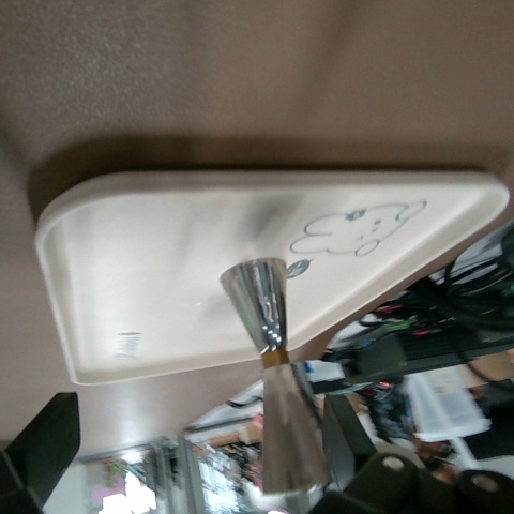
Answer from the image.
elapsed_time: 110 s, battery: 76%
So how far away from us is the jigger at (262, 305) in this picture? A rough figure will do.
Somewhere near 23cm.

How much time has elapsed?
110 seconds have elapsed.

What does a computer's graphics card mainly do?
It mainly processes and renders images for display on a screen.

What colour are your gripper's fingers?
My gripper's fingers are black.

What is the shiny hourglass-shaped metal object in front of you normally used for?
It is normally used for measuring liquids, such as spirits when mixing drinks.

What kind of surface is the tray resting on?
A plain brownish tabletop

